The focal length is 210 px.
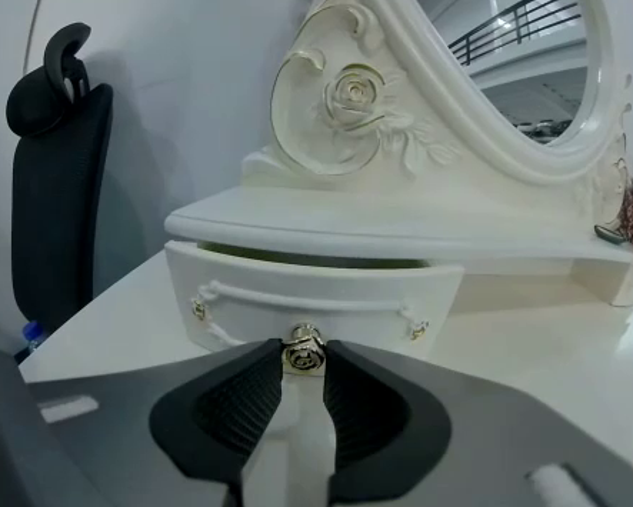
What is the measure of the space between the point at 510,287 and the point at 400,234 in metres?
0.224

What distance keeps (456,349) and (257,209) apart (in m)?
0.190

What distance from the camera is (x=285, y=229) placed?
0.110m

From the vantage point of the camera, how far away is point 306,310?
0.113 meters

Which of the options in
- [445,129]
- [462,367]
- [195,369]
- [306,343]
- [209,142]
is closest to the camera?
[195,369]

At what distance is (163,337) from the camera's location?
0.143 m

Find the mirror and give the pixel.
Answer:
[485,6]

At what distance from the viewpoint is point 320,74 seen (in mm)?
172

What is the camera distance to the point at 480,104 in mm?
164

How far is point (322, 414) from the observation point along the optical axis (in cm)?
11.0

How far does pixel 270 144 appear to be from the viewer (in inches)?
8.19

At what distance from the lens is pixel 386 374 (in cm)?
7.2

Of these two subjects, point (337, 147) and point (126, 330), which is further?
point (337, 147)

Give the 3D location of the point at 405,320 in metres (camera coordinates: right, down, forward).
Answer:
(0.051, 0.039, 0.119)

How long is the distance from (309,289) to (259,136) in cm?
25.4

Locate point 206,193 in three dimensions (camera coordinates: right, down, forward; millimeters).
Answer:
(-174, -94, 310)

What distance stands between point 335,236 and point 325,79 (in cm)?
17.3

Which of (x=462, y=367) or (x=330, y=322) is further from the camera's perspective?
(x=462, y=367)
